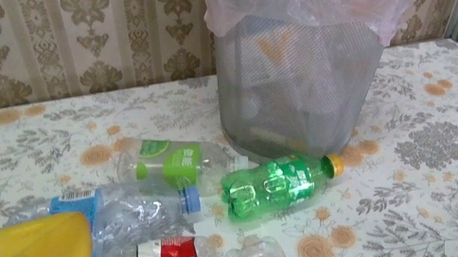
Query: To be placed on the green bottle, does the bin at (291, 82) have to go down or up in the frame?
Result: down
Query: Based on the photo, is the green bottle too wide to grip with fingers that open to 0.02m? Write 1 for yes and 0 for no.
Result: 1
